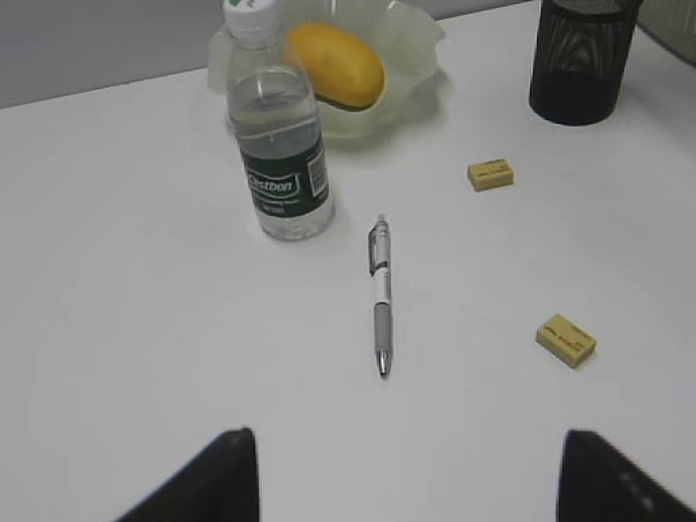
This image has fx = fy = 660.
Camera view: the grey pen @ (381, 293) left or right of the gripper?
Left, as far as I can tell.
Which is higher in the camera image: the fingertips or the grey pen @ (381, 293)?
In the camera image, the grey pen @ (381, 293) appears higher than the fingertips.
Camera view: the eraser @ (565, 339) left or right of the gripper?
Right, as far as I can tell.
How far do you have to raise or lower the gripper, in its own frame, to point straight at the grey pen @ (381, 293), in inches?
Move the gripper 3.5 inches down.
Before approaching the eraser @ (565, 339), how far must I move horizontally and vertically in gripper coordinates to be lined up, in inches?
Go 4.2 inches right and 4.0 inches down.
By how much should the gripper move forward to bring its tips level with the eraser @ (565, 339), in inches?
Approximately 11.2 inches.
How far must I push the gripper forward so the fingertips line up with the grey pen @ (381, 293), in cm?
32.8 centimeters more.
